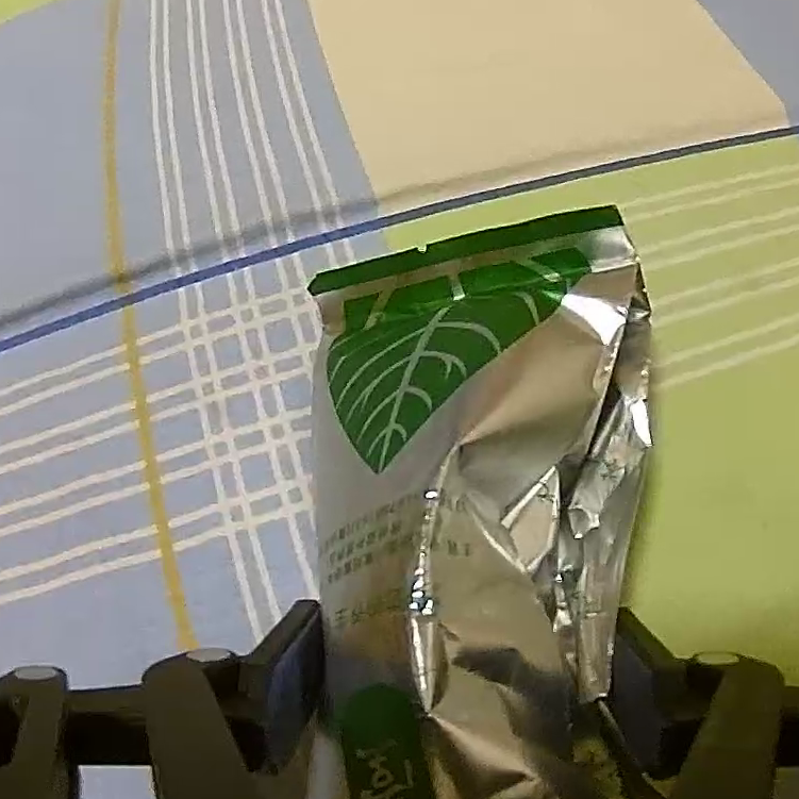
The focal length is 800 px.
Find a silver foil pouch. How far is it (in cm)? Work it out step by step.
Pixel: (479, 406)
Edge pixels: (317, 526), (632, 523)
Apparent size = √((632 - 317)² + (526 - 523)²) = 315 px
True size ≈ 5.9 cm
Distance from the camera = focal length × true size / apparent size = 800 × 5.9 / 315 = 15.0 cm
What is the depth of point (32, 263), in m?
0.21
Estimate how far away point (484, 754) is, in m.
0.12
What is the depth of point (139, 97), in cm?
23.9
